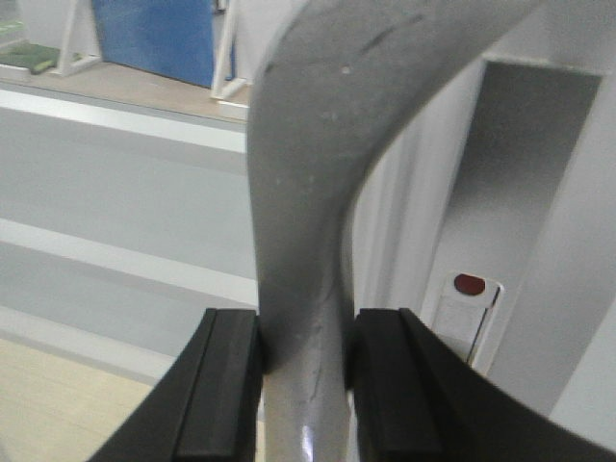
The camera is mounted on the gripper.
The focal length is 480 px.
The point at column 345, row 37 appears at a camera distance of 6.2cm.
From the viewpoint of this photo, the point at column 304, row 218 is 8.0cm away.
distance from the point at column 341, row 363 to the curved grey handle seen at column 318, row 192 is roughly 4.4cm
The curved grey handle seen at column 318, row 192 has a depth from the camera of 7.6cm.
